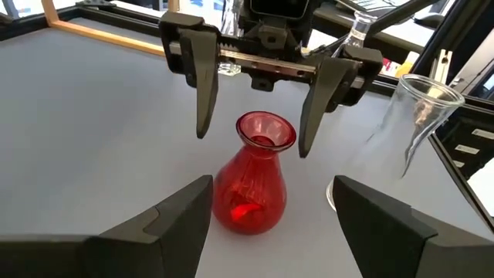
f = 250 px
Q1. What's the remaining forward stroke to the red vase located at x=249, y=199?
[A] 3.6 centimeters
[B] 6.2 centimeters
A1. [B]

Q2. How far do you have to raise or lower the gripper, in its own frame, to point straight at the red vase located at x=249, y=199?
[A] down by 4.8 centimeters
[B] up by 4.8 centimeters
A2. [A]

